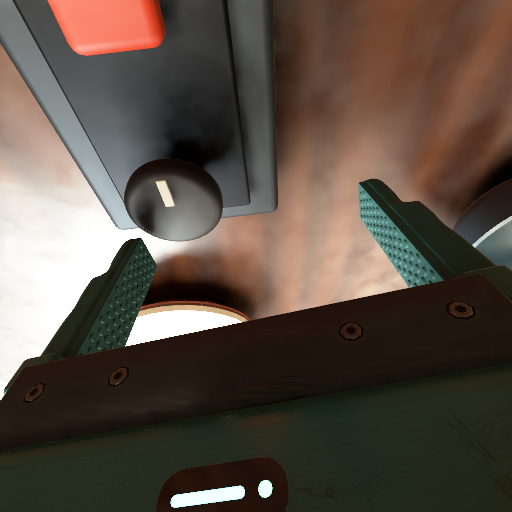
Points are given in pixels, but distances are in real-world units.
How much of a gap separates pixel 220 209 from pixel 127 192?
0.126 feet

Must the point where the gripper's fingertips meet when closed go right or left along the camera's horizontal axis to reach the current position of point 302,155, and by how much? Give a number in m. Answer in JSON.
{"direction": "right", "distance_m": 0.032}

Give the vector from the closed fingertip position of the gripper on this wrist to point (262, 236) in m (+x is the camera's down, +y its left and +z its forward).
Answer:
(-0.001, -0.008, 0.083)

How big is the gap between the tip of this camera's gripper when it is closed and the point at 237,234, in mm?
79

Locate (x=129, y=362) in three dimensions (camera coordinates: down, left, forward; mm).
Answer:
(24, 29, 67)

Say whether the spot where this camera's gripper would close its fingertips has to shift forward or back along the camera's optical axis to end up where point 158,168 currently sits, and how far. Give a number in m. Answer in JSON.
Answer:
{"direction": "back", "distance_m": 0.038}

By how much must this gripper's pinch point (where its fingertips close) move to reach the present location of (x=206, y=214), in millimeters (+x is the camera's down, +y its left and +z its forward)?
(-4, 19, -22)

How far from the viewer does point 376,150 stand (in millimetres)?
185

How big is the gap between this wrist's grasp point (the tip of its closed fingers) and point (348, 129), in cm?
8.5

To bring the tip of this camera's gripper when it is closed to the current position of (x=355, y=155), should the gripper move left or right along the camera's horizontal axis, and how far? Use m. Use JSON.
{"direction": "right", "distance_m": 0.066}

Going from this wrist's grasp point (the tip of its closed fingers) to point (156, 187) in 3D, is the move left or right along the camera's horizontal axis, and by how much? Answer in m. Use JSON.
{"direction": "left", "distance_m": 0.036}

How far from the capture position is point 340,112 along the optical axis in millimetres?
164

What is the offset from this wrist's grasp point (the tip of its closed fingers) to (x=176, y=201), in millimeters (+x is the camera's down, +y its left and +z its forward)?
(-8, 30, -29)

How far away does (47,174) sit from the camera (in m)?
0.176

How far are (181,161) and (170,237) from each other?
0.038 m

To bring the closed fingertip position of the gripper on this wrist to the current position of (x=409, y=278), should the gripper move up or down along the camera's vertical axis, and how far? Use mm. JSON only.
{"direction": "down", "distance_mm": 23}

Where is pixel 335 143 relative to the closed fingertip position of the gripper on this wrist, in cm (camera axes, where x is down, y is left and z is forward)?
(-5.3, -5.1, 2.7)

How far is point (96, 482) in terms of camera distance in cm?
4.7

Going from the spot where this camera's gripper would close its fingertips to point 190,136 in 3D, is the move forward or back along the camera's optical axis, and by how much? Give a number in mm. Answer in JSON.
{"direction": "back", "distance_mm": 22}
